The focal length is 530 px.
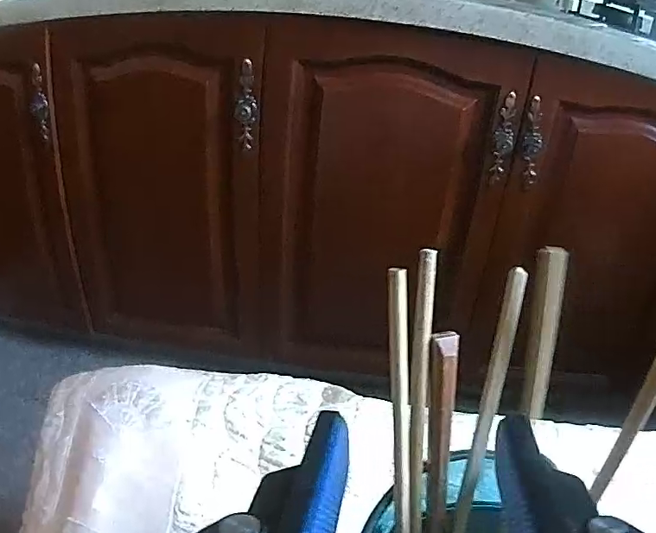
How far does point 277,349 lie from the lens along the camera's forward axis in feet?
3.47

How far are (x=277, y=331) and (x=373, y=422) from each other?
0.71 metres

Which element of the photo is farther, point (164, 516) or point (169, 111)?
point (169, 111)

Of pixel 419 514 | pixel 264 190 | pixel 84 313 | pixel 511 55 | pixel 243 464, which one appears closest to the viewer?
pixel 419 514

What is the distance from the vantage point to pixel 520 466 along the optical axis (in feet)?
0.30

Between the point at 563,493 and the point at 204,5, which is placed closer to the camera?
the point at 563,493

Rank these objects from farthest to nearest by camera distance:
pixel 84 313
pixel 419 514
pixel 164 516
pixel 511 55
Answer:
pixel 84 313
pixel 511 55
pixel 164 516
pixel 419 514

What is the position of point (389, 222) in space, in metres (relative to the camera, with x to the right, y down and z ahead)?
(0.100, -0.073, 0.875)

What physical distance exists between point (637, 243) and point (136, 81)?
0.89 meters

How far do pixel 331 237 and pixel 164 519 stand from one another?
66.0 cm

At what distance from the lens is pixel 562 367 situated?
98.6 centimetres

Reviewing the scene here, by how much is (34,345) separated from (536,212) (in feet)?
3.77

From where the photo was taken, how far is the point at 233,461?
0.32 metres

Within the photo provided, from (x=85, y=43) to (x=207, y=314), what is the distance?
0.56 metres

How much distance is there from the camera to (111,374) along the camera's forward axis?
36.8cm

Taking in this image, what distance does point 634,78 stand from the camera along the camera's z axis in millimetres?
671

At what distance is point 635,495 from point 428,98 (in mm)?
616

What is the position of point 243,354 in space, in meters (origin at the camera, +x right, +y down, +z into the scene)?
(-0.177, 0.177, 1.080)

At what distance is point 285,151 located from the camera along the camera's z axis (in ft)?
2.73

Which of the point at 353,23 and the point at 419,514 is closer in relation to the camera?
the point at 419,514

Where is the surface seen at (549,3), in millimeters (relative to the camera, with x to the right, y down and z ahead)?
(401, -518, 875)

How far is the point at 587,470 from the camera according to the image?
304 millimetres

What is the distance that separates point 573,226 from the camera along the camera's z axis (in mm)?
820
